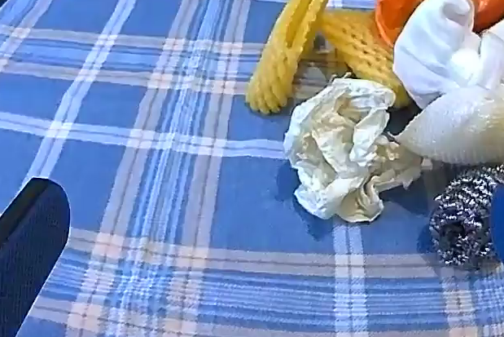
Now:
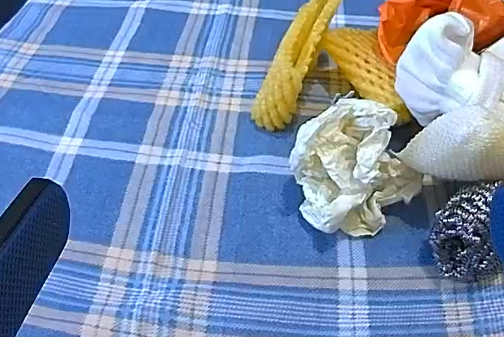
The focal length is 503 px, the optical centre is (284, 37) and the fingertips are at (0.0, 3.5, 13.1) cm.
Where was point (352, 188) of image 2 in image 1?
[349, 171]
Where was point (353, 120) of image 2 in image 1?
[350, 100]
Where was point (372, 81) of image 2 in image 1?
[369, 62]
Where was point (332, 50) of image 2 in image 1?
[329, 31]
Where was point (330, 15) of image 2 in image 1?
out of view
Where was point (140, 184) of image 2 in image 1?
[131, 169]
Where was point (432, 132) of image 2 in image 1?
[432, 113]
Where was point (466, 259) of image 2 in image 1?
[467, 246]
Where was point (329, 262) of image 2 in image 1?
[325, 249]
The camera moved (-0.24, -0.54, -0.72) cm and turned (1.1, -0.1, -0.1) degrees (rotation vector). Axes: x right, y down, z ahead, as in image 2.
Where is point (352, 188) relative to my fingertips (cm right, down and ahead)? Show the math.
In image 1: (349, 171)
Lens distortion: small
Without the rotation = (349, 171) rotated by (-1.1, 0.1, 0.1) degrees = (350, 182)
Shift in y = 182 - 188 = -6 px, too small to triangulate
Depth ≈ 21.2 cm
Right of the camera ≈ 3.0 cm
Down from the camera ≈ 6.6 cm
From the fingertips = (right, down, depth) - fingertips = (3.0, 6.6, 21.2) - (0.0, 3.5, 13.1) = (3.0, 3.1, 8.1) cm
Between the fingers? no
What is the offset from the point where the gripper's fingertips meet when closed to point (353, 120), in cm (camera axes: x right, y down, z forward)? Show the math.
In image 1: (350, 100)
Lens distortion: small
Without the rotation = (350, 100) rotated by (-1.1, 0.1, 0.1) degrees = (351, 110)
Shift in y = 110 - 120 = -10 px
Pixels from centre = 110 - 37 = 73 px
Depth = (focal length * move down - pixels from centre * move ahead) / shift = (503 * (-0.54) - 73 * (-0.72)) / (-10) = (-271.62 - (-52.56)) / (-10) = -219.06 / (-10) = 21.9 cm
Right of the camera = (x - centre x) * depth / focal length = (353 - 284) * 21.9 / 503 = 3.0 cm
Down from the camera = (y - centre y) * depth / focal length = (120 - 37) * 21.9 / 503 = 3.6 cm
From the fingertips = (right, down, depth) - fingertips = (3.0, 3.6, 21.9) - (0.0, 3.5, 13.1) = (3.0, 0.1, 8.8) cm
Between the fingers? no
